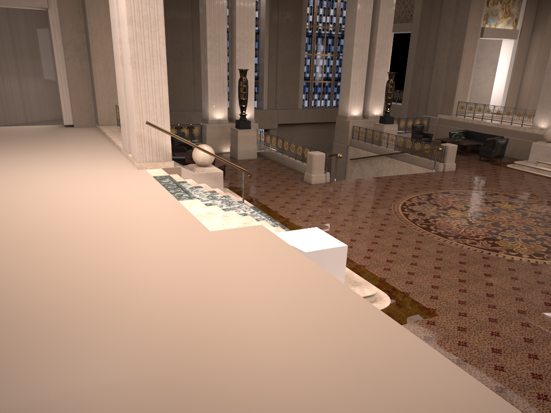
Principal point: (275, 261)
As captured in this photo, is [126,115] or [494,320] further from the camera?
[126,115]

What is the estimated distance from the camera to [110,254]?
218 inches

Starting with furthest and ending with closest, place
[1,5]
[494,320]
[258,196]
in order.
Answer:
[1,5]
[258,196]
[494,320]

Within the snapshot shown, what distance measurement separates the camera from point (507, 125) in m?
17.8

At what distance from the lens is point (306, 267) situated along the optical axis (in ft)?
17.6

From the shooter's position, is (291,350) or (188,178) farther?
(188,178)

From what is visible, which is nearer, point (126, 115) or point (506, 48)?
point (126, 115)

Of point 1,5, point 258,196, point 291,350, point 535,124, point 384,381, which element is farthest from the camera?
point 535,124

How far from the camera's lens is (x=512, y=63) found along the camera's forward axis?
21.7 meters

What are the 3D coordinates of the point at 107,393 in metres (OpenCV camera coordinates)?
(-1.16, 0.92, 3.27)

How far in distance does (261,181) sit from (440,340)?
8.25 metres

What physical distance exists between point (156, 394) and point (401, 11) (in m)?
23.7

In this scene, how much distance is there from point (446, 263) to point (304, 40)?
63.9ft

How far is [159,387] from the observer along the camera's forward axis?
335cm

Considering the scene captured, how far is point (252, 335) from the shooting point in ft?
13.2

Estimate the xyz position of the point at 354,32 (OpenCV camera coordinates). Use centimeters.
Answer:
(296, -851, 1766)

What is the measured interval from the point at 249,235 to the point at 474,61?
18964 millimetres

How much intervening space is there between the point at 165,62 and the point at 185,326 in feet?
22.3

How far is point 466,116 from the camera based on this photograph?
20.1 m

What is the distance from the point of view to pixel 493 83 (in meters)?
24.5

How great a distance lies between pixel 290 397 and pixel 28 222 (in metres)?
4.92

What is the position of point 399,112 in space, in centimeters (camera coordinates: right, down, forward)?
(608, -730, 2326)

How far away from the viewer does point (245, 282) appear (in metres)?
4.96
